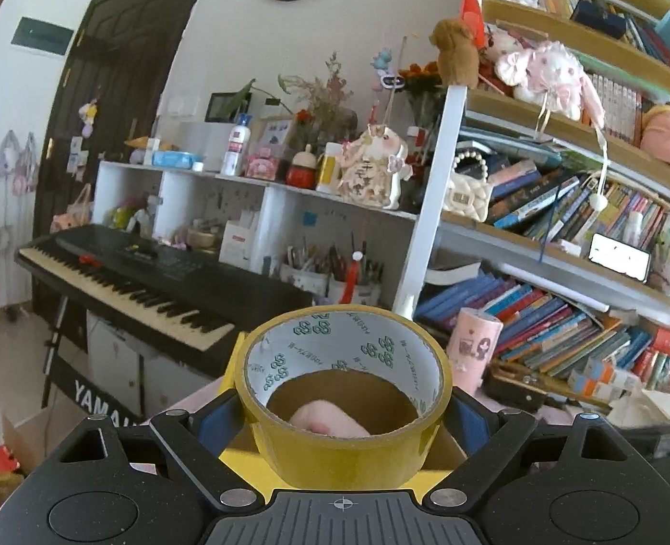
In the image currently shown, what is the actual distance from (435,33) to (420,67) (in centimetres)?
19.3

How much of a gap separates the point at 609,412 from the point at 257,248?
37.82 inches

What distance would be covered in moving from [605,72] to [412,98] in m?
0.542

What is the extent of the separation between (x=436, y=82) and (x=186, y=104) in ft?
3.126

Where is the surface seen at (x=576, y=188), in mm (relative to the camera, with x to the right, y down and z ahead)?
(544, -204, 667)

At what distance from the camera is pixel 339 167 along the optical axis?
798mm

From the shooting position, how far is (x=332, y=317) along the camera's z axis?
163 mm

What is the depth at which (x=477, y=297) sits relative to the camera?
2.523ft

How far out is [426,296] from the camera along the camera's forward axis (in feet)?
2.684

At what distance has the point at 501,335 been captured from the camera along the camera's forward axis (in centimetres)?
75.6

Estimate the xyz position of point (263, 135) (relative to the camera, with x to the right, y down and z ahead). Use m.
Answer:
(-0.229, -0.443, 1.084)

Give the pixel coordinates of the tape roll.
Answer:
(348, 398)

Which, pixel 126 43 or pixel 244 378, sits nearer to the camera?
pixel 244 378

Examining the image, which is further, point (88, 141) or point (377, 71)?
point (88, 141)

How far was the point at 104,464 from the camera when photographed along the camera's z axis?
2.33 inches

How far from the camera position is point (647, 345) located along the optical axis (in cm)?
62.6

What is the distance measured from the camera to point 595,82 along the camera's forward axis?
630mm

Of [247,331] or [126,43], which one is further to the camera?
[126,43]
